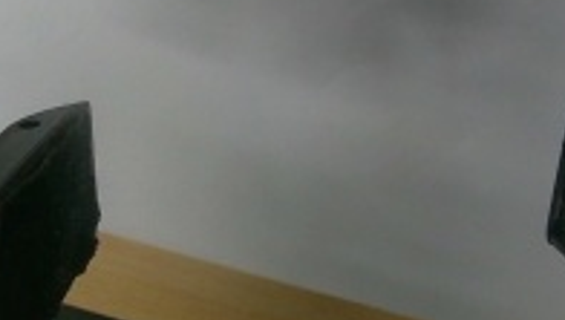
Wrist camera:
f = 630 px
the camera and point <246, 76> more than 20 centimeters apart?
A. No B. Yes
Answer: A.
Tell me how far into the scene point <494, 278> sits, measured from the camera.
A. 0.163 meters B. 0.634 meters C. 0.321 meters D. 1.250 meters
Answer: A.
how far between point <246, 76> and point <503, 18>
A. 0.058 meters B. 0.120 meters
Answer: A.
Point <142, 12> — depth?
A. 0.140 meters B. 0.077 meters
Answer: A.
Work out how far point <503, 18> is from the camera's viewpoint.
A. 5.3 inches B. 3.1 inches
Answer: A.
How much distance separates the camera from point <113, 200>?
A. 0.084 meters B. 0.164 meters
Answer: B.
